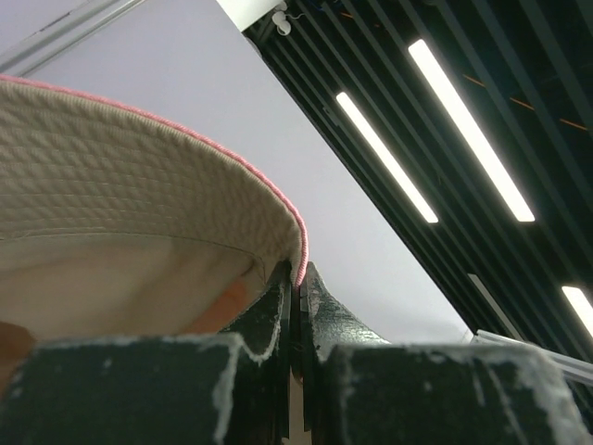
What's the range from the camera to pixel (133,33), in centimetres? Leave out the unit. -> 60.6
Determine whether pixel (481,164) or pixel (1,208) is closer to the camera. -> pixel (1,208)
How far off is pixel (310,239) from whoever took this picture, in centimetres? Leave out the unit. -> 74.6
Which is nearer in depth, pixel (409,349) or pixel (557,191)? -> pixel (409,349)
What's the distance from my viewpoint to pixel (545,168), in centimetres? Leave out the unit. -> 187.1
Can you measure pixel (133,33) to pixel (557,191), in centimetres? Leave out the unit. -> 210.8
